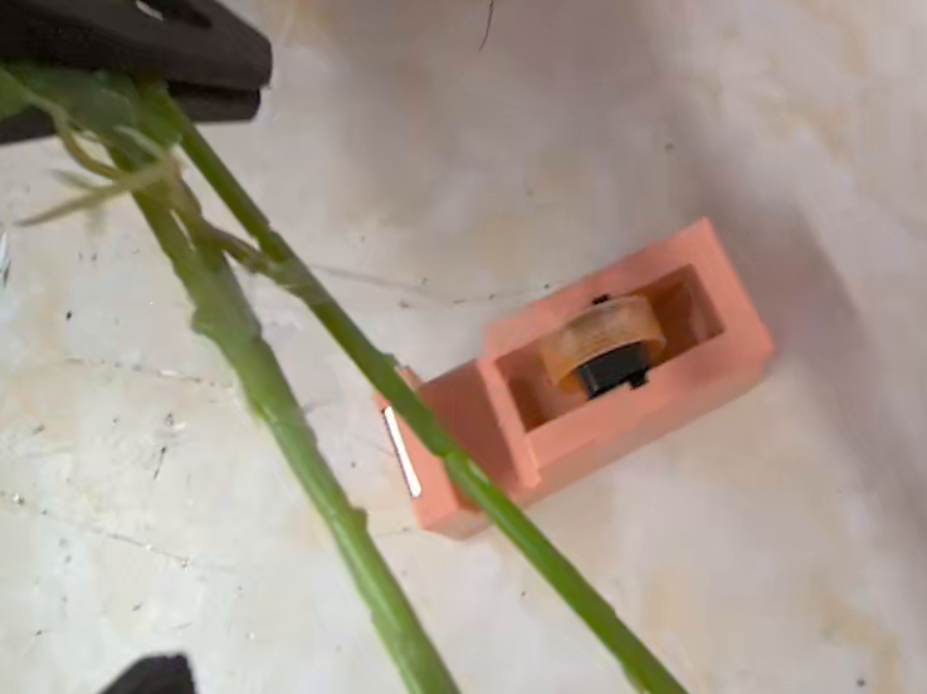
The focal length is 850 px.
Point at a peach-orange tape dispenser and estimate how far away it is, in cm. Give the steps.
Position in the image: (643, 345)
Edges: (556, 292), (637, 446)
Apparent size = sqrt((637 - 556)^2 + (446 - 292)^2) = 174 px
True size ≈ 4.9 cm
Depth = focal length * true size / apparent size = 850 * 4.9 / 174 = 23.9 cm
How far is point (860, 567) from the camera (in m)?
0.280
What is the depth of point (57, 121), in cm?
15.7
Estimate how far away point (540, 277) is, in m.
0.322
